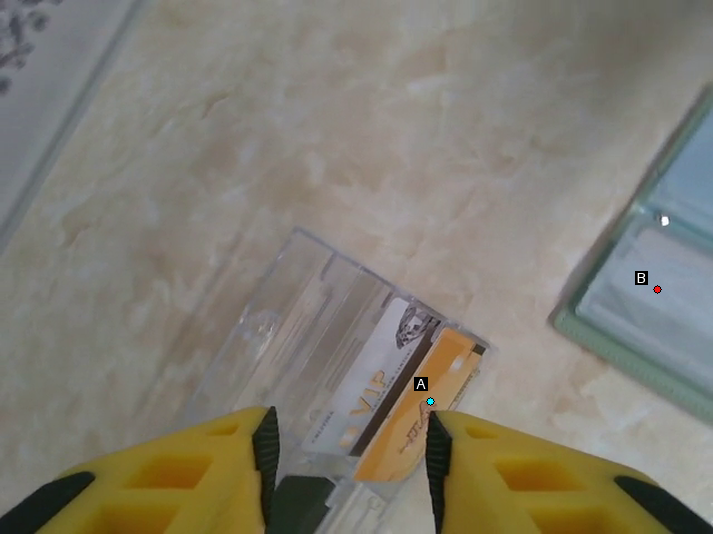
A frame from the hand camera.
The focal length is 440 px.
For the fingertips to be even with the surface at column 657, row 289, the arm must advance 12.9 cm.
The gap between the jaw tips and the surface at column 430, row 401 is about 14.9 cm.
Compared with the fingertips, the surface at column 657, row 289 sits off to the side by 15.8 cm right.
